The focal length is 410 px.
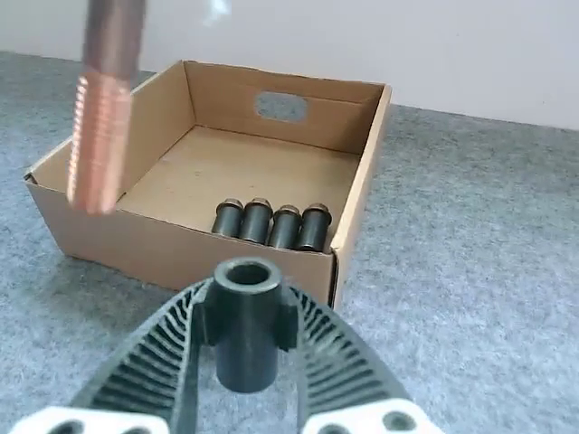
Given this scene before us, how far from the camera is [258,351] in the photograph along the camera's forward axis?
114mm

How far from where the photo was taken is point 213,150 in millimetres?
377

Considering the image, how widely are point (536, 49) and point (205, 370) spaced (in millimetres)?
384

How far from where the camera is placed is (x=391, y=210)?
32.3 cm

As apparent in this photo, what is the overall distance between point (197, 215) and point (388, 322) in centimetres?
16.0

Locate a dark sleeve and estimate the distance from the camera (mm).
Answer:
[246,326], 109 mm

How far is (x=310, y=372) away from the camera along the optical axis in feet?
0.291

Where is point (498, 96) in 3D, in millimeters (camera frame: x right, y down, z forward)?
(201, -120, 407)

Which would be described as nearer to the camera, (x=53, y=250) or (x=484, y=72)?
(x=53, y=250)

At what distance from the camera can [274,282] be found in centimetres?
10.9

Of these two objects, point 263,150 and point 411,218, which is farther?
point 263,150

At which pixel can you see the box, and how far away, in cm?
(182,249), 21.9 cm

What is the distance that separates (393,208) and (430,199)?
0.033 metres

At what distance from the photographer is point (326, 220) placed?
0.909 feet

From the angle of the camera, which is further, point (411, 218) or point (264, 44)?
point (264, 44)

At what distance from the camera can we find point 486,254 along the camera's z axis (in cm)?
28.8

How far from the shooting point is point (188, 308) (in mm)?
108

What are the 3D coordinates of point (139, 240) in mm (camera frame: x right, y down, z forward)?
(-87, 13, 228)

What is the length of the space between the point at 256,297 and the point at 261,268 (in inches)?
0.48
